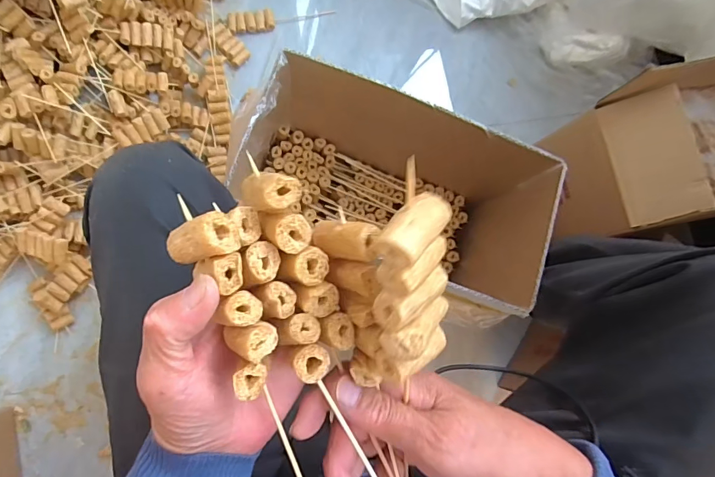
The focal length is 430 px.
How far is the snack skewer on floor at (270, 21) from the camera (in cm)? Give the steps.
Opposite edges: (223, 23), (334, 12)
True size ≈ 22.0 cm
Size in the image = √((334 - 223)² + (23 - 12)²) = 112 px
Distance = focal length · true size / size in the image = 430 · 22.0 / 112 = 84.5 cm
